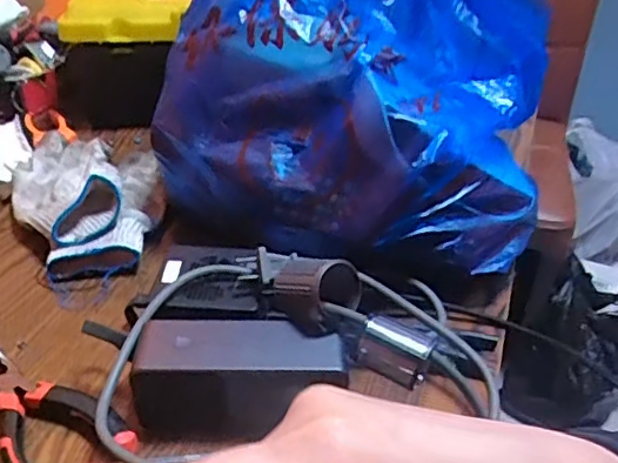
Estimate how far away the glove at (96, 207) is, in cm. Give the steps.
Edges: (11, 207), (165, 207)
Actual span ≈ 14.2 cm
Span in pixels = 165 - 11 = 154 px
Focal length ≈ 670 px
Depth = focal length × actual span / span in pixels = 670 × 14.2 / 154 = 61.8 cm
